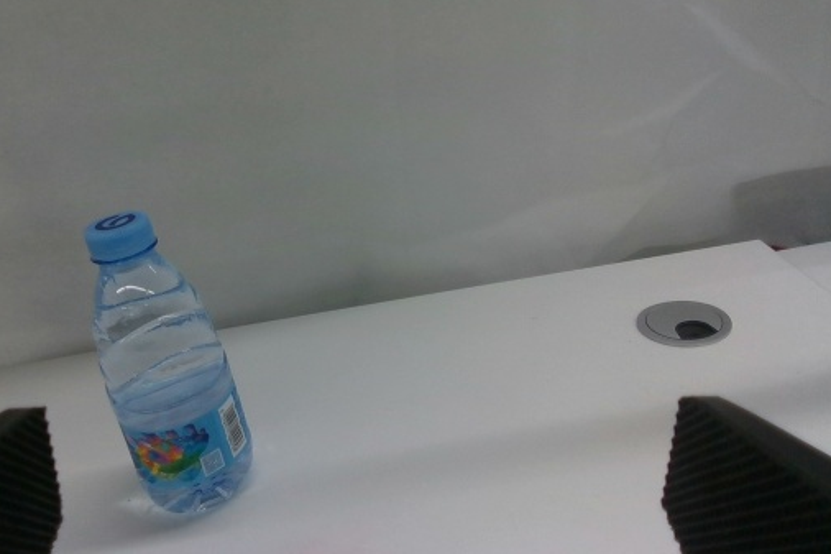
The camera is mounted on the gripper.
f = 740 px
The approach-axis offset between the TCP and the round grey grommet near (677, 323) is 0.35 meters.
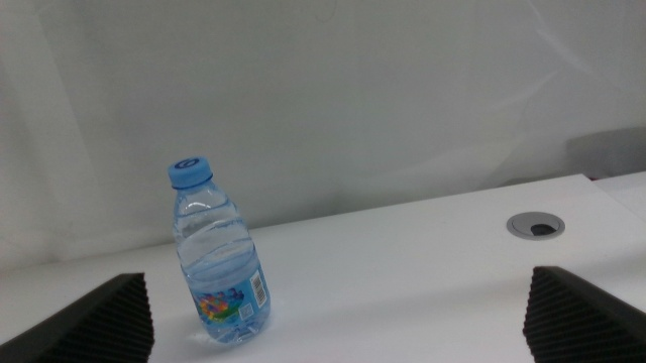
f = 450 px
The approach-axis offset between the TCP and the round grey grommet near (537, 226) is 0.35 meters.
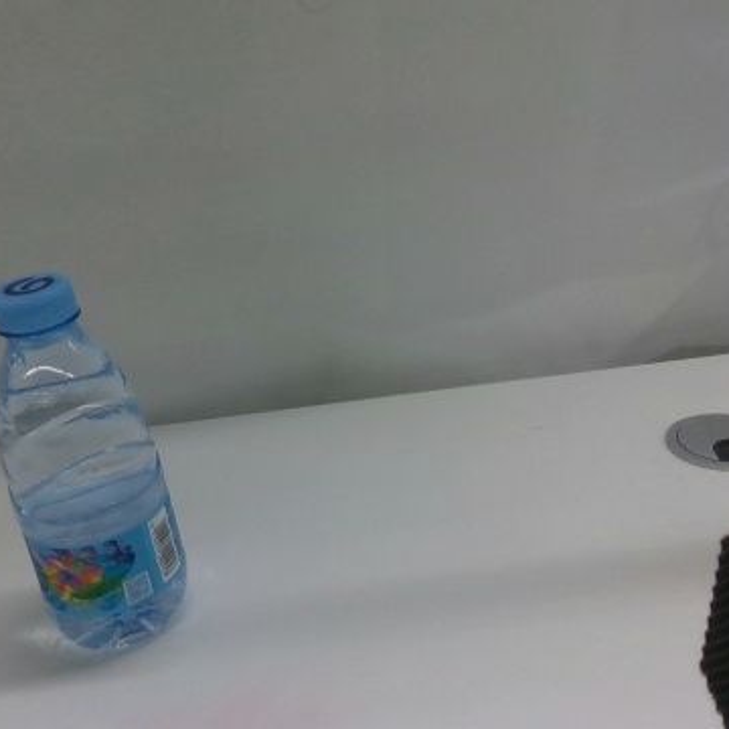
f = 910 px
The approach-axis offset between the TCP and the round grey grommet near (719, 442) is 0.35 meters.
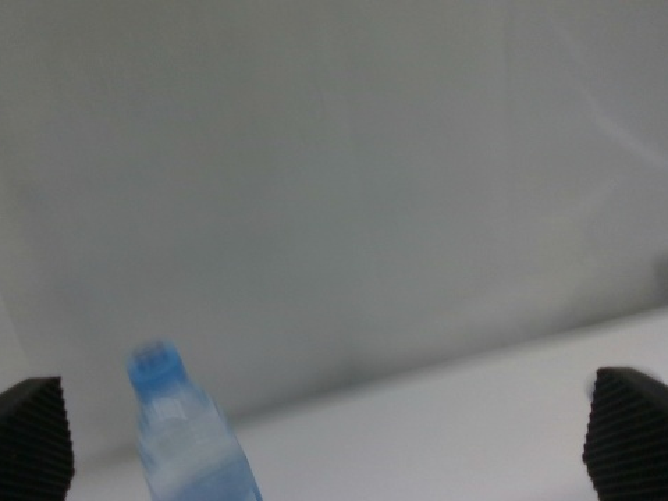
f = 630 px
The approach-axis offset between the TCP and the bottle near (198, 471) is 0.21 meters.
